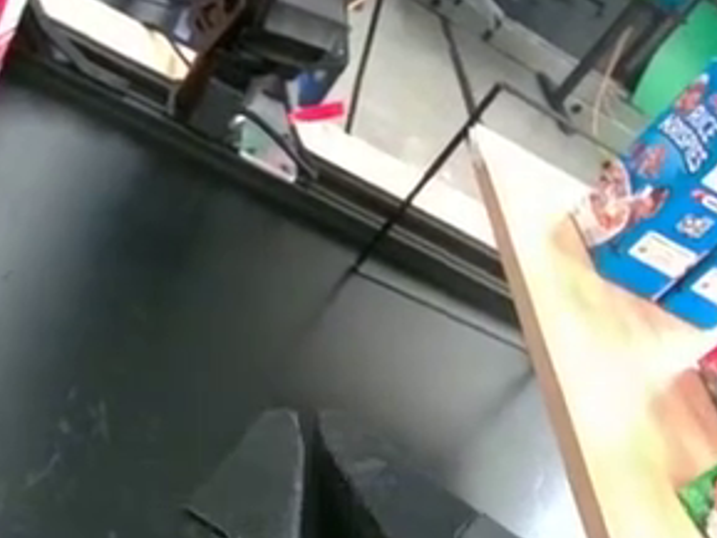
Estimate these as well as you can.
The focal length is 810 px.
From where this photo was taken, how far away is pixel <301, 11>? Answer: 55.9 cm.
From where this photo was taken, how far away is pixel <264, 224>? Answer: 62.4 cm.
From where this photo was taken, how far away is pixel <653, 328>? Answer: 49.1 cm.
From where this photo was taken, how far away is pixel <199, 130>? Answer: 62.9 cm.
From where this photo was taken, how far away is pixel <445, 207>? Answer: 74.2 cm.
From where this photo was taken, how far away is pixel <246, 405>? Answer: 46.8 cm.
